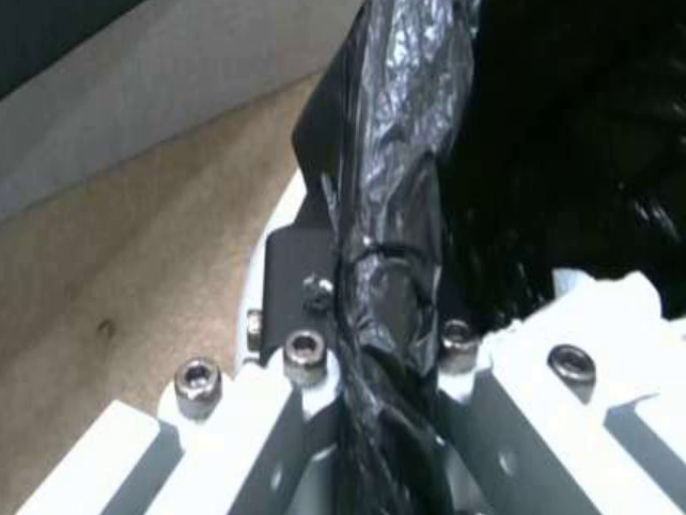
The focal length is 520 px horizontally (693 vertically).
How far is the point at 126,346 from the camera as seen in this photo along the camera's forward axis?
445 mm

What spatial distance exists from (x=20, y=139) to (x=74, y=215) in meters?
0.083

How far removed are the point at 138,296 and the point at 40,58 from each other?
0.638ft

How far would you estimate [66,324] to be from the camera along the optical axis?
17.54 inches

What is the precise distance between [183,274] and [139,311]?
0.050 metres

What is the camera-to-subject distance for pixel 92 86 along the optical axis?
444 millimetres

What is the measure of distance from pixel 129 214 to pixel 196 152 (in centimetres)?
9.1

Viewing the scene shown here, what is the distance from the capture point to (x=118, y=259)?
18.96 inches

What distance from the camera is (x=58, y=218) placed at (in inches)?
19.30

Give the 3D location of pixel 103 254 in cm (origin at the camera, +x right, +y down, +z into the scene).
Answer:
(-23.7, -0.1, 48.2)

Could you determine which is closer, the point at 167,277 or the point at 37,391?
the point at 37,391

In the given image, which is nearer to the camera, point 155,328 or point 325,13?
point 155,328

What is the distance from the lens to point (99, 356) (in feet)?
1.435

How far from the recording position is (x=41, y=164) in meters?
0.460

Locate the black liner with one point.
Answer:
(388, 189)

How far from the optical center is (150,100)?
19.50 inches

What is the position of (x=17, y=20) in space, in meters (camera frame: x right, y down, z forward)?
(-0.207, -0.113, 0.297)

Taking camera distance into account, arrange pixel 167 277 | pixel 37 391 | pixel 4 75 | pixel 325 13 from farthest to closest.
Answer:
pixel 325 13 → pixel 167 277 → pixel 37 391 → pixel 4 75
